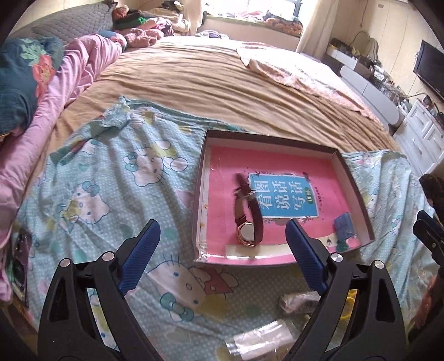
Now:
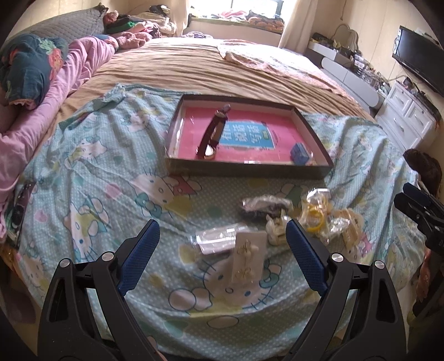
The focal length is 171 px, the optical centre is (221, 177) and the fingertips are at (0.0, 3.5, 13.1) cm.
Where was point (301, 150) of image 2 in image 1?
[348, 224]
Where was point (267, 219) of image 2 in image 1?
[306, 318]
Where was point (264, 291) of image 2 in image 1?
out of view
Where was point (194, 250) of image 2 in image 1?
[234, 355]
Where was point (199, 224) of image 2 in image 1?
[236, 325]
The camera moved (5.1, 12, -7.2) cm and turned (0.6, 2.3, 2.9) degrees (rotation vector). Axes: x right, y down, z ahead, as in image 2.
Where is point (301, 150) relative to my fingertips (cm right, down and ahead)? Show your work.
In image 1: (348, 224)
Lens distortion: too large to triangulate
Estimated depth ≈ 29.4 cm
Right of the camera ≈ 15.0 cm
Down from the camera ≈ -5.1 cm
From the fingertips = (right, down, depth) − fingertips = (15.0, -5.1, 29.4) − (0.0, 3.5, 13.1) = (15.0, -8.6, 16.3) cm
Would the fingertips close on that exact spot? no
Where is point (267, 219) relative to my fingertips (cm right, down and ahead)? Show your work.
In image 1: (306, 318)
Lens distortion: too large to triangulate
Estimated depth ≈ 21.3 cm
Right of the camera ≈ 5.9 cm
Down from the camera ≈ 5.5 cm
From the fingertips = (right, down, depth) − fingertips = (5.9, 5.5, 21.3) − (0.0, 3.5, 13.1) = (5.9, 2.0, 8.2) cm
Would the fingertips close on that exact spot? no
